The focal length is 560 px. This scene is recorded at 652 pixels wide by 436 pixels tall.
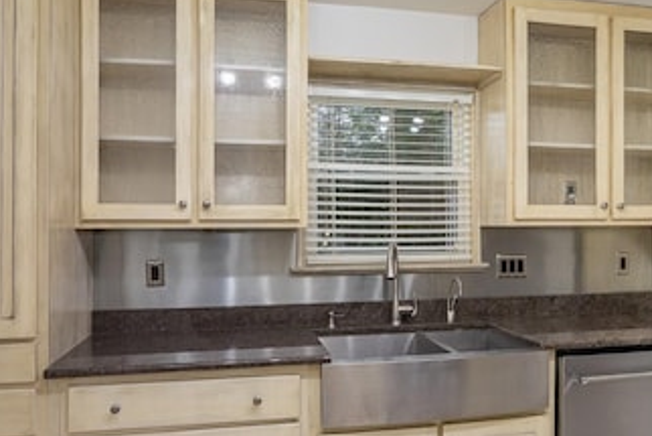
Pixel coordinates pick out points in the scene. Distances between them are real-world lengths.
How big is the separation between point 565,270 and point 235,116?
1864mm

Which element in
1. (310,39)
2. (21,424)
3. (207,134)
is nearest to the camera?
(21,424)

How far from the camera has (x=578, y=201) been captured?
274 centimetres

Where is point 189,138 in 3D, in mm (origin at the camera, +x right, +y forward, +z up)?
(-539, 2265, 310)

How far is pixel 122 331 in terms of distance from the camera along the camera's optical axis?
245cm

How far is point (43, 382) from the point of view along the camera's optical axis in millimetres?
1869

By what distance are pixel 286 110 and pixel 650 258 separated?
7.10 feet

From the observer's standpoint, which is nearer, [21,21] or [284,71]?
[21,21]

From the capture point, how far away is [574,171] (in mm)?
2767

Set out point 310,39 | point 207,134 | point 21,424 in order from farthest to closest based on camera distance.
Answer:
point 310,39, point 207,134, point 21,424

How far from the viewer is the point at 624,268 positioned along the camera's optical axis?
2955 mm

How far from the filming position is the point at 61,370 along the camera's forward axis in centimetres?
185

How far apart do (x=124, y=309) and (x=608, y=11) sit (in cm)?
262

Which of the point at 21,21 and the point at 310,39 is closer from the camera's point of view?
the point at 21,21

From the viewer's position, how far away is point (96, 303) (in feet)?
8.07

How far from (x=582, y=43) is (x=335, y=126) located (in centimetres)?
127

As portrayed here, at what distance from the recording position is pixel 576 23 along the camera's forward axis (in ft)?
8.55

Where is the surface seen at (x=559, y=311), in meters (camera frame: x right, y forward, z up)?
(1.24, 2.86, -0.49)

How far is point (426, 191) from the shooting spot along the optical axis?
2.80 meters

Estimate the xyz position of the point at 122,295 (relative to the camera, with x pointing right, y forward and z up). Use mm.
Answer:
(-892, 2487, -344)

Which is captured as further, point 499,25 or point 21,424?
point 499,25

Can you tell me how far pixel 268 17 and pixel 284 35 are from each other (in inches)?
4.4

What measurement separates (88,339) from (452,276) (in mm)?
1702
